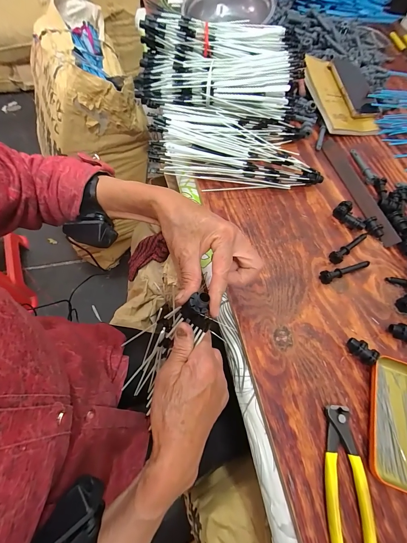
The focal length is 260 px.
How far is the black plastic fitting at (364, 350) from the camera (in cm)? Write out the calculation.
Endpoints: (348, 339), (376, 362)
Real size ≈ 4.9 cm
Apparent size = sqrt((376 - 348)^2 + (362 - 339)^2) = 36 px
Depth = focal length * real size / apparent size = 260 * 4.9 / 36 = 35.4 cm
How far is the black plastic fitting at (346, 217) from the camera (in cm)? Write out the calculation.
Endpoints: (341, 201), (360, 230)
Real size ≈ 6.2 cm
Apparent size = sqrt((360 - 341)^2 + (230 - 201)^2) = 35 px
Depth = focal length * real size / apparent size = 260 * 6.2 / 35 = 46.1 cm
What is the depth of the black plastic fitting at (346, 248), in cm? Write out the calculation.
Endpoints: (330, 261), (368, 234)
Real size ≈ 7.9 cm
Apparent size = sqrt((368 - 330)^2 + (261 - 234)^2) = 47 px
Depth = focal length * real size / apparent size = 260 * 7.9 / 47 = 43.7 cm
